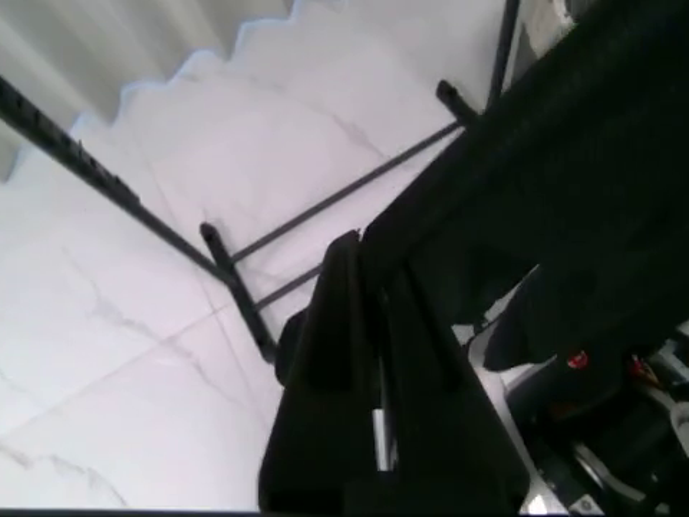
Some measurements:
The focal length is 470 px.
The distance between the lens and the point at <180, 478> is 991 mm.
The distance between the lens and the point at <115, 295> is 1178 mm.
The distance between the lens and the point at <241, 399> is 1041 mm.
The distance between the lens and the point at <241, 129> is 1309 mm.
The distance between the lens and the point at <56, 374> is 1120 mm.
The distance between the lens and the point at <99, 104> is 1334 mm.
